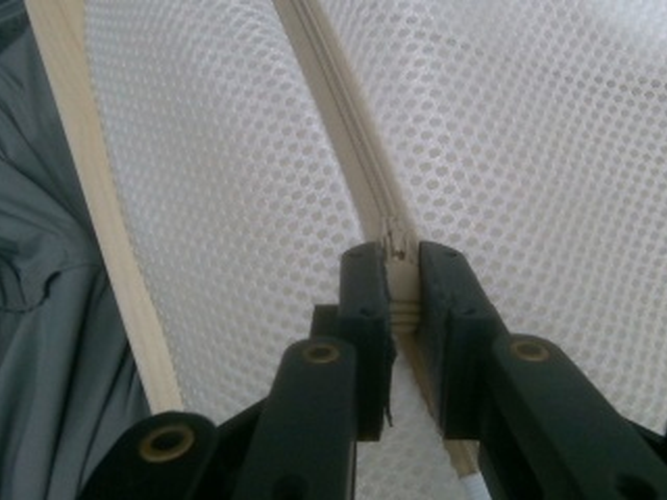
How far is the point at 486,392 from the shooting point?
7.3 centimetres

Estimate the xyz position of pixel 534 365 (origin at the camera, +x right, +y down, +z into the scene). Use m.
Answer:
(0.030, 0.017, 0.065)

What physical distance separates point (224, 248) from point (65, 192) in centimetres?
17.9

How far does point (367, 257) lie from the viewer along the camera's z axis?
9.7cm

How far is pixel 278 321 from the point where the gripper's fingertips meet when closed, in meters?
0.031

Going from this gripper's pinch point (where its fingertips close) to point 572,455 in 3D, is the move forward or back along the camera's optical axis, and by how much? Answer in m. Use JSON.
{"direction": "back", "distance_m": 0.062}

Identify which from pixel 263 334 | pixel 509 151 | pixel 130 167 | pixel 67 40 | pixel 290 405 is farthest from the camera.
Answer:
pixel 67 40

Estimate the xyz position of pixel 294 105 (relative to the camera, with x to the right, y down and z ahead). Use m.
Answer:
(-0.011, -0.041, 0.129)

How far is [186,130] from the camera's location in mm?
144

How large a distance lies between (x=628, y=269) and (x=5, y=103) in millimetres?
332

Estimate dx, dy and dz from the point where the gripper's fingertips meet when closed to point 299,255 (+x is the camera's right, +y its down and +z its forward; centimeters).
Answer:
(-2.3, -0.5, 0.2)

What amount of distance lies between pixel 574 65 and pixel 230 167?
0.125m

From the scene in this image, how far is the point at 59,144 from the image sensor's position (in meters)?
0.266

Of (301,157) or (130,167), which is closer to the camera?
(301,157)

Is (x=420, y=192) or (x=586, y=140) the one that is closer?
(x=420, y=192)

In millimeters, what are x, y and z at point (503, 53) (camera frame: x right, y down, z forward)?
(61, -71, 159)

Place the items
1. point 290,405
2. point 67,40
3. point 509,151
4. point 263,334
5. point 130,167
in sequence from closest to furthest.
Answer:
point 290,405, point 263,334, point 509,151, point 130,167, point 67,40

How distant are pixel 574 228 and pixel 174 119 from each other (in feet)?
0.430

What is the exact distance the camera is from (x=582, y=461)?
49 mm

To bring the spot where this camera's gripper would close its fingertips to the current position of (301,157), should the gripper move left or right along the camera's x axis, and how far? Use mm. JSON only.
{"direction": "left", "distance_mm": 23}

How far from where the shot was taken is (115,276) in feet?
0.558

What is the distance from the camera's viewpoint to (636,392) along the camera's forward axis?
11.7 centimetres

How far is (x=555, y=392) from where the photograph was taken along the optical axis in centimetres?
6.0

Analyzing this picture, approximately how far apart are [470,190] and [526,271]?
2.8 cm

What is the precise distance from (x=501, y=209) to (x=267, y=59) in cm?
8.2

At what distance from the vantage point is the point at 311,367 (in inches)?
2.67
